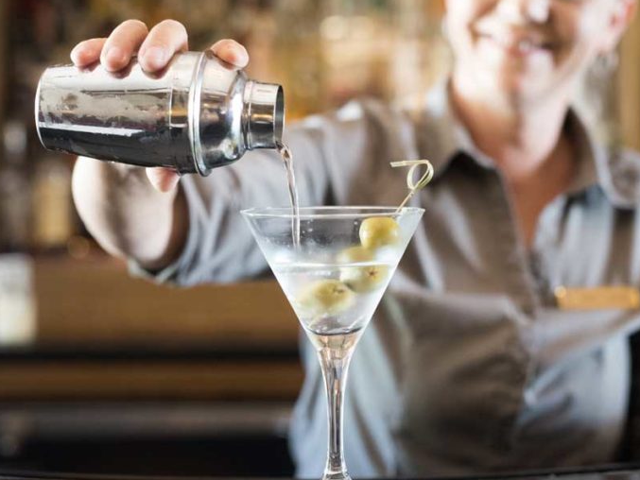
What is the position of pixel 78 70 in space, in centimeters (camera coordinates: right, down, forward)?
(-20, -14, 101)

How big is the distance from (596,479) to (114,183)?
53cm

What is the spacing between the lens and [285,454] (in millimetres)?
2769

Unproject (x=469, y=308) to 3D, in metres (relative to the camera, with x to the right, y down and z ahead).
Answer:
(0.18, 0.08, 1.48)

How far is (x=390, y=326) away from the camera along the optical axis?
59.5 inches

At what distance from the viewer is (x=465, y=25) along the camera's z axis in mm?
1557

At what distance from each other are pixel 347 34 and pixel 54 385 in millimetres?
1128

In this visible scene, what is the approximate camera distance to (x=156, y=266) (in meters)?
1.34

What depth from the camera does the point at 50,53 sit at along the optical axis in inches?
120

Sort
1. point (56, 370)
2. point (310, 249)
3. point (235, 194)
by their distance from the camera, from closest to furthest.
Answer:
point (310, 249)
point (235, 194)
point (56, 370)

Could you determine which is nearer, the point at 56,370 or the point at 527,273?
the point at 527,273

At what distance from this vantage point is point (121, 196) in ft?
3.94

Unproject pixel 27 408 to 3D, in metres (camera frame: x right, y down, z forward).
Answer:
(-0.66, 0.38, 2.73)

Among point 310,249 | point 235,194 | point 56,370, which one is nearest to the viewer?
point 310,249

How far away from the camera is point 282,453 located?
277cm

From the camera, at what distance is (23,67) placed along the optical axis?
9.90 feet

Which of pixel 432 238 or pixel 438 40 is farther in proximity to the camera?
pixel 438 40

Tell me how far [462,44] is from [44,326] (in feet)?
5.20

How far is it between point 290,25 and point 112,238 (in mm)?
1918

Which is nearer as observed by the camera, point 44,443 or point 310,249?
point 310,249

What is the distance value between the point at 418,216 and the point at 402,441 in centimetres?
59

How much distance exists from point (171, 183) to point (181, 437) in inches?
67.7

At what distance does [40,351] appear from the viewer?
268 centimetres
